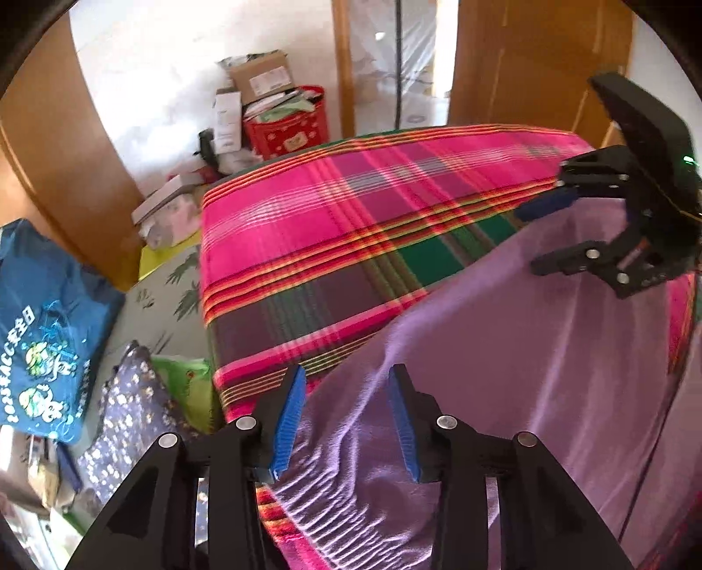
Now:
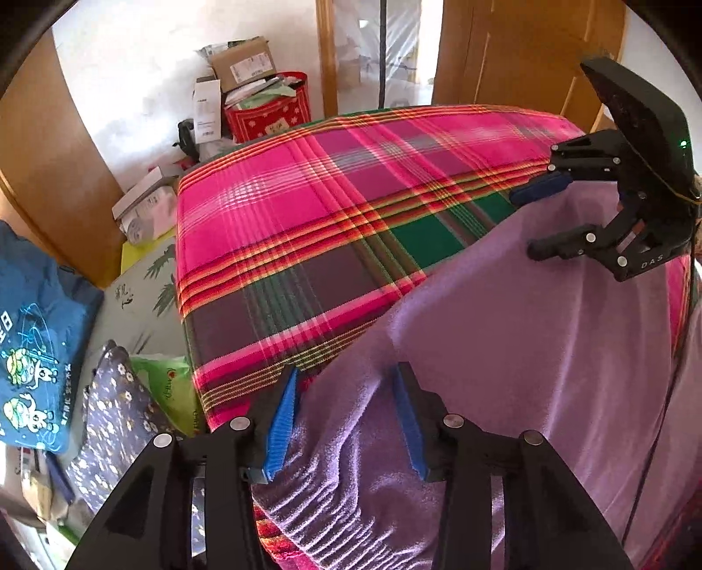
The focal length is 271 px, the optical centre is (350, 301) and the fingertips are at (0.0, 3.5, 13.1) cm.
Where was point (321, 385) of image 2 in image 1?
[325, 387]
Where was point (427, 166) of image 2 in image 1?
[435, 189]
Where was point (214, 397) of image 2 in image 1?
[234, 393]
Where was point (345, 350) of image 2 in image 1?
[351, 356]
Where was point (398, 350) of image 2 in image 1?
[397, 357]
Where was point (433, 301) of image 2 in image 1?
[433, 314]
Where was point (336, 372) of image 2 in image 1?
[340, 376]
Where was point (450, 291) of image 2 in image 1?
[449, 306]
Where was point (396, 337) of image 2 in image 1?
[397, 345]
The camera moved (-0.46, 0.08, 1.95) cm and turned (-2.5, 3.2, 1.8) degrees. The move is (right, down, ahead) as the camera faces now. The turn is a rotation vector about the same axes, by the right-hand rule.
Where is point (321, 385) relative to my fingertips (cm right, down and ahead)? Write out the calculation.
Same point in image 1: (325, 387)
Lens distortion: small
With the camera's turn undone = (325, 387) rotated by (2.5, -3.2, -1.8) degrees = (313, 376)
Shift in y = 376 - 385 = -9 px, too small to triangulate
Depth by eye ≈ 11.4 cm
Right of the camera ≈ -1.3 cm
Down from the camera ≈ 3.7 cm
Offset = (right, down, depth) - fingertips = (-1.3, 3.7, 11.4) - (0.0, 3.5, 13.1) = (-1.3, 0.2, -1.7) cm
Between the fingers? yes
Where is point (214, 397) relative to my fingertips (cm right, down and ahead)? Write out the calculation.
Same point in image 1: (234, 393)
Lens distortion: large, but it mostly cancels out here
With the camera's turn undone = (234, 393) rotated by (2.5, -3.2, -1.8) degrees = (220, 386)
Shift in y = 386 - 397 = -11 px
Pixels from centre = 386 - 301 = 85 px
Depth = (focal length · move down - pixels from centre · move ahead) / shift = (271 · 0.08 - 85 · 1.95) / (-11) = (21.68 - 165.75) / (-11) = -144.07 / (-11) = 13.1 cm
Right of the camera ≈ -7.6 cm
Down from the camera ≈ 5.3 cm
Offset = (right, down, depth) - fingertips = (-7.6, 5.3, 13.1) - (0.0, 3.5, 13.1) = (-7.6, 1.8, 0.0) cm
Between the fingers? no
